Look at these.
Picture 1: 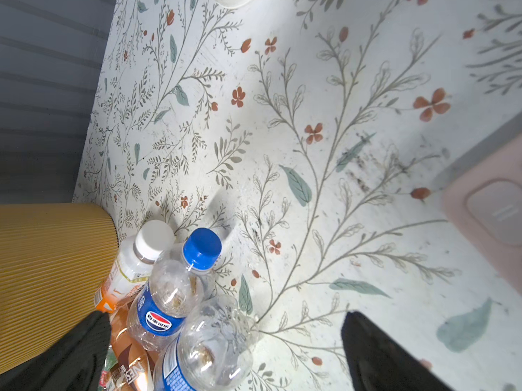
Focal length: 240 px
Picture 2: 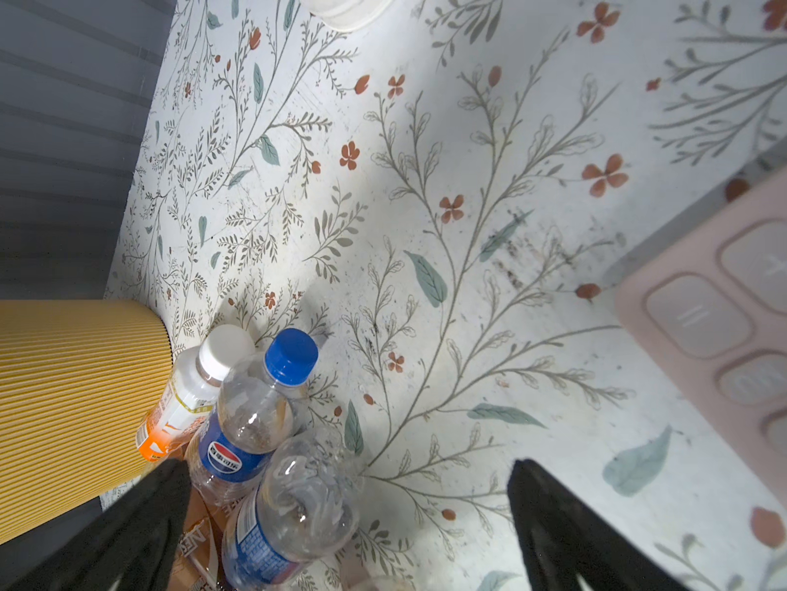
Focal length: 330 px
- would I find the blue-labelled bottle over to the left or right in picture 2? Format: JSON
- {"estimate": "left"}
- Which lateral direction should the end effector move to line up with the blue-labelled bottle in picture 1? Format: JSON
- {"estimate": "left"}
